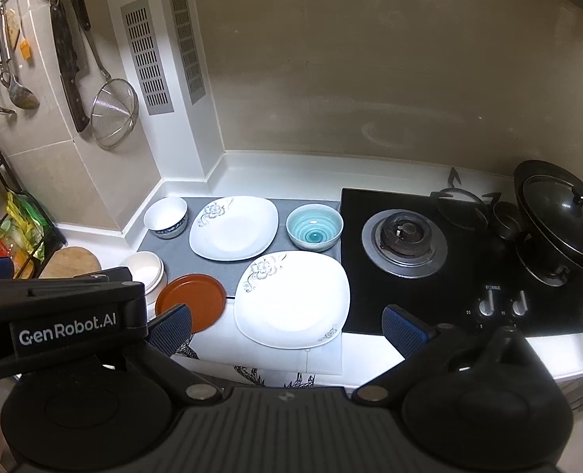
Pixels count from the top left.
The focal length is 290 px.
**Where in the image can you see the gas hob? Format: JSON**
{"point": [404, 241]}

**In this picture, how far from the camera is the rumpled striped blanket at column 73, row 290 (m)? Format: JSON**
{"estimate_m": null}

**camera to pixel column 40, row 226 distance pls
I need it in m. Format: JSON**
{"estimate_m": 0.611}

